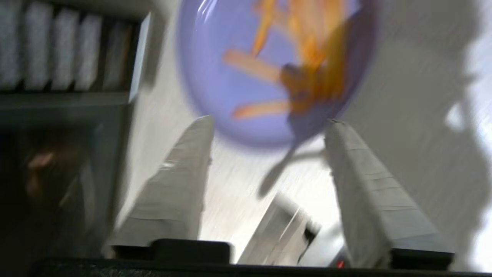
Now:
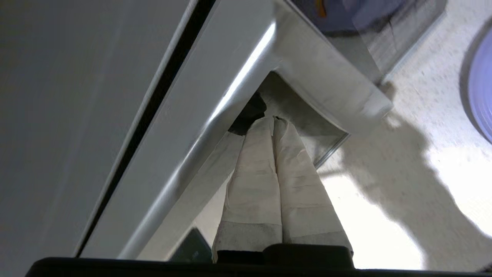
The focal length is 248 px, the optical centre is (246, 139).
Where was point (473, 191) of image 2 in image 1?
[230, 170]
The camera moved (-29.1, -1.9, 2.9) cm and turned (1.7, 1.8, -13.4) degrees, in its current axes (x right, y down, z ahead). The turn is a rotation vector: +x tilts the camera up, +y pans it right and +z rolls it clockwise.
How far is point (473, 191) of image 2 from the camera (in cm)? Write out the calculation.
Match in image 1: (230, 170)
Lens distortion: small
Without the rotation = (230, 170) rotated by (-1.7, -1.8, 13.4) degrees = (214, 172)
Shift in x = 214 - 473 = -259 px
Pixels from centre = 214 - 246 = -32 px
Depth = (focal length * move right - pixels from centre * move ahead) / shift = (248 * (-29.1) - (-32) * 2.9) / (-259) = (-7216.8 - (-92.8)) / (-259) = -7124 / (-259) = 27.5 cm
